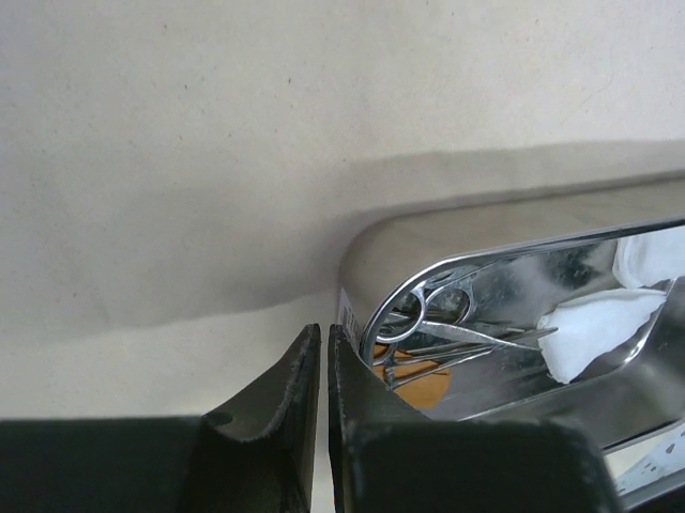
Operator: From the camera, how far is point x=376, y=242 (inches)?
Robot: 5.8 inches
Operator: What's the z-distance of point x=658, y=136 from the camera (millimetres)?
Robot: 183 millimetres
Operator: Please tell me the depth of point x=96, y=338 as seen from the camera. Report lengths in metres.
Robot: 0.140 metres
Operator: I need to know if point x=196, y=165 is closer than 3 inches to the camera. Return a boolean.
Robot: False
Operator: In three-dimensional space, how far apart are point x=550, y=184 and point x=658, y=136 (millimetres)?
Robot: 58 millimetres
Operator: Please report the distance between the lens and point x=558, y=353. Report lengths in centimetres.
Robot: 22.4 centimetres
